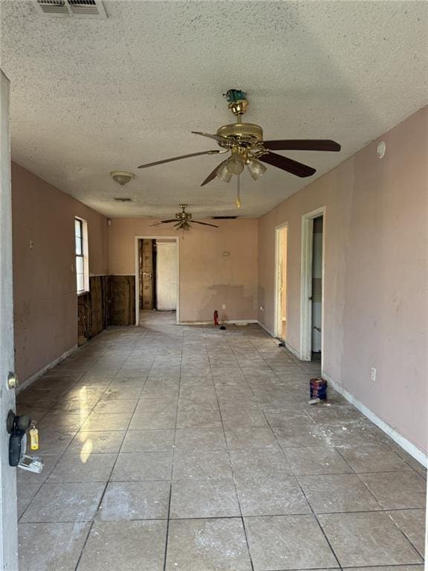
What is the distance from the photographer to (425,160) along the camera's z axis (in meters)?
2.35

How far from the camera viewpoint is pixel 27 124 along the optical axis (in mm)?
2684

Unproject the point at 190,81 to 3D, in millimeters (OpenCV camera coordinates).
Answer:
(-134, -1169, 2033)

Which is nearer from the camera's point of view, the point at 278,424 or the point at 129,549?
the point at 129,549

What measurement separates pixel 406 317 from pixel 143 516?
2.14 meters

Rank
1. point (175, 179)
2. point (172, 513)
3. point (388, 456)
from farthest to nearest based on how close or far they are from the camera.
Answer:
point (175, 179) > point (388, 456) > point (172, 513)

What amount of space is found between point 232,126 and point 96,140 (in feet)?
4.87

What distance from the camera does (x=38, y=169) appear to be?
389 cm

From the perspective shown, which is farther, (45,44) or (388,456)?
(388,456)

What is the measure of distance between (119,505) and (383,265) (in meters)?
2.52

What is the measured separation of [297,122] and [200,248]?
18.2 ft

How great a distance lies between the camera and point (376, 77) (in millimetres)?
1980

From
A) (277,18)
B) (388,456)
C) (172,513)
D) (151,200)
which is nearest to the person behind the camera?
(277,18)

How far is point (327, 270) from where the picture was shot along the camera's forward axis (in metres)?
4.12

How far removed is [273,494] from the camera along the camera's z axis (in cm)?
208

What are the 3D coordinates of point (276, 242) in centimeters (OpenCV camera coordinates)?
(114, -80, 651)

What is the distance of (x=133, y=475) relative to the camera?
7.44ft

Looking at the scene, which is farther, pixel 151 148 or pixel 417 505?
pixel 151 148

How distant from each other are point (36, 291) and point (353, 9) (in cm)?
398

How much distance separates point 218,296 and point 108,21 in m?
6.84

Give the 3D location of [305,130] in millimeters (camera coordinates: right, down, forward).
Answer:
(720, -1216, 2785)

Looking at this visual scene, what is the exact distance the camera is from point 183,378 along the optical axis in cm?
423

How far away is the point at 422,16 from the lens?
151 cm
